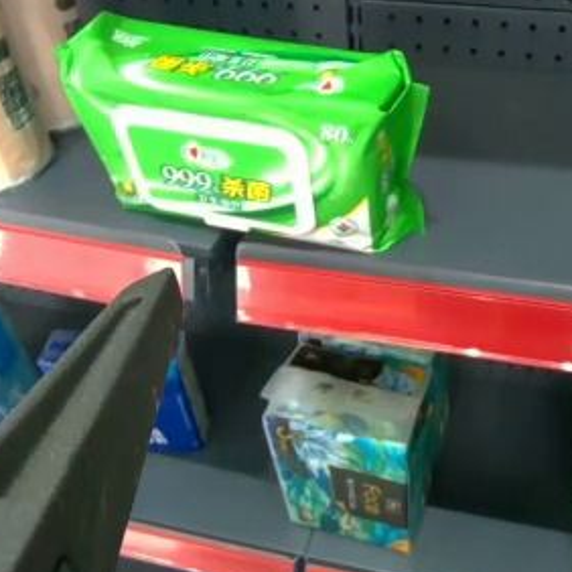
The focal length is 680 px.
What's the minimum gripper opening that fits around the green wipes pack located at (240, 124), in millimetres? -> 108
